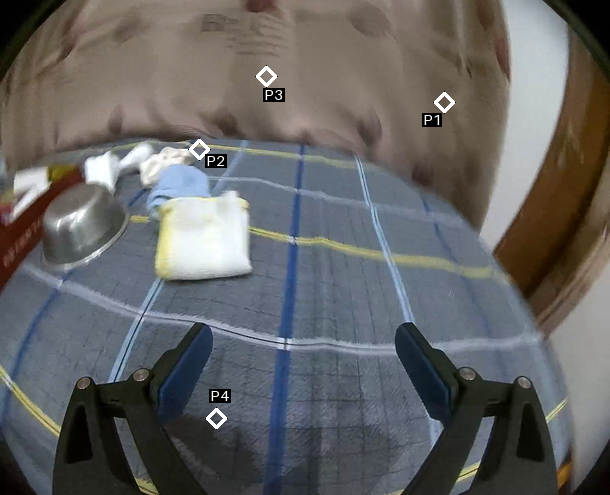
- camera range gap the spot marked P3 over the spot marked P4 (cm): 21.7
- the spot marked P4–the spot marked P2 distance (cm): 39.6
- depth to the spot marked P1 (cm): 33.5
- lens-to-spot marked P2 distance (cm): 34.8
